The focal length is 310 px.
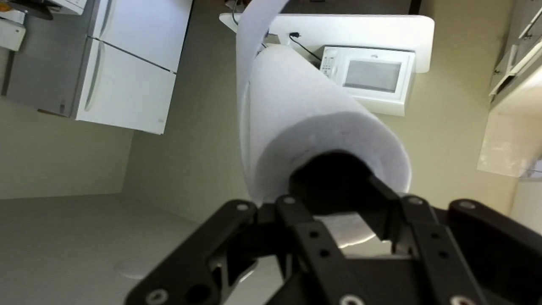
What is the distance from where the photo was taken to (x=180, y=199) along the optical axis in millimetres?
2790

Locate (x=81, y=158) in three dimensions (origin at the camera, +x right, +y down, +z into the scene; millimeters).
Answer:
(-1645, 43, 2659)

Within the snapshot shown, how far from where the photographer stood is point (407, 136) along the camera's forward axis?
211.5cm

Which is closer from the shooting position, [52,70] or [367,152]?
[367,152]

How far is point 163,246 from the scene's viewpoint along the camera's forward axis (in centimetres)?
205.1

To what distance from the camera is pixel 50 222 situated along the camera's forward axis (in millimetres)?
2027

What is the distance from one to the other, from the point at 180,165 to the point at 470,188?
2.255 metres

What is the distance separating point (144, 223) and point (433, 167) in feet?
6.968

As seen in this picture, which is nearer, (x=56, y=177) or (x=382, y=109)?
(x=382, y=109)

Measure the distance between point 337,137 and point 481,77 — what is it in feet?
7.445

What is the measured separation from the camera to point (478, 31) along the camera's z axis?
77.99 inches

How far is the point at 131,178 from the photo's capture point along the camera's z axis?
9.911 feet

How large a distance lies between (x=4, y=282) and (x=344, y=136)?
5.723ft

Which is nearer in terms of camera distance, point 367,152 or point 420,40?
point 367,152

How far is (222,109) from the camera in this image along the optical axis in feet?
8.804

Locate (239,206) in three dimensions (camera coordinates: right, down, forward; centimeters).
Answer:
(-1.4, 2.1, 12.6)

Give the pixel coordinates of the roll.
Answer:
(299, 88)

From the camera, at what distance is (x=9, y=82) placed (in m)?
2.101
